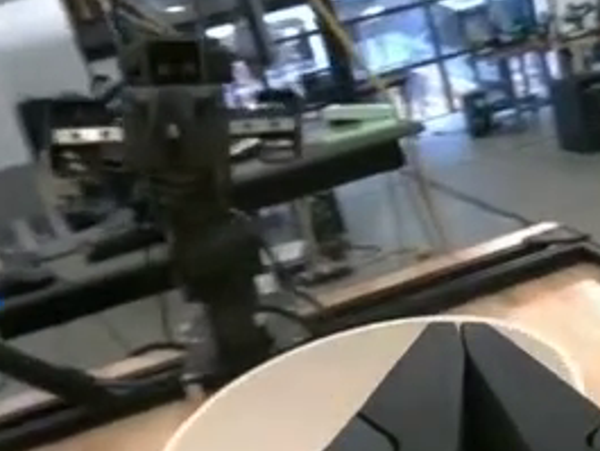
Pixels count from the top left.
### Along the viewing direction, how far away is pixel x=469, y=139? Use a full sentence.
Pixel x=469, y=139 lies at roughly 5.29 m from the camera.

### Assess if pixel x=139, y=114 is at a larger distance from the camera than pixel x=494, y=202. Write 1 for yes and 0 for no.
0

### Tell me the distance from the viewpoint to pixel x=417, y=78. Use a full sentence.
Pixel x=417, y=78 is at a depth of 5.26 m.

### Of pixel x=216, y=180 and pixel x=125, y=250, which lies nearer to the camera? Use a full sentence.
Of pixel x=216, y=180 and pixel x=125, y=250, nearest the camera position is pixel x=216, y=180.

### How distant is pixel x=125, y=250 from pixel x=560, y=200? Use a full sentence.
Pixel x=560, y=200 and pixel x=125, y=250 sit about 3.10 m from each other.

